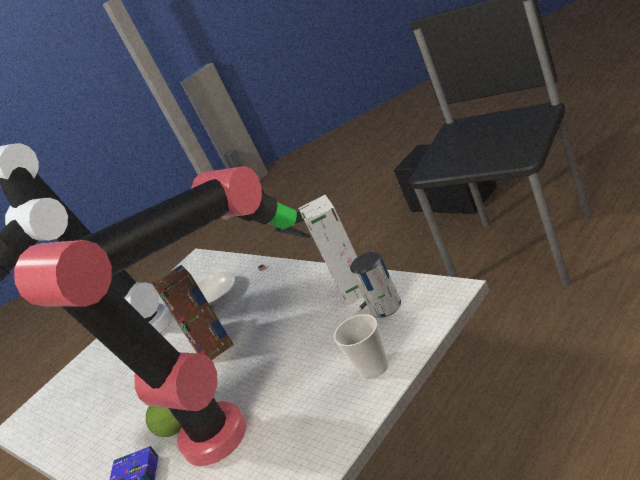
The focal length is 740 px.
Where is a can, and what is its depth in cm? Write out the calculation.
Pixel: (375, 284)
Endpoints: (362, 254), (389, 315)
Size in the image = sqrt((389 - 362)^2 + (315 - 254)^2) = 67 px
Physical size ≈ 13.4 cm
Depth = focal length * physical size / size in the image = 740 * 13.4 / 67 = 148.0 cm
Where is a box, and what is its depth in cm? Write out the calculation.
Pixel: (193, 312)
Endpoints: (167, 273), (219, 353)
Size in the image = sqrt((219 - 167)^2 + (353 - 273)^2) = 95 px
Physical size ≈ 21.1 cm
Depth = focal length * physical size / size in the image = 740 * 21.1 / 95 = 164.4 cm
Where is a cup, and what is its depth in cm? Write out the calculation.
Pixel: (366, 351)
Endpoints: (347, 319), (385, 370)
Size in the image = sqrt((385 - 347)^2 + (370 - 319)^2) = 64 px
Physical size ≈ 11.6 cm
Depth = focal length * physical size / size in the image = 740 * 11.6 / 64 = 134.1 cm
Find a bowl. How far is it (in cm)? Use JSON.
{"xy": [217, 286], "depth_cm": 187.0}
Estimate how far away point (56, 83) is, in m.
3.841
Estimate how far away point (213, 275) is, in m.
1.884
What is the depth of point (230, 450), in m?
1.332
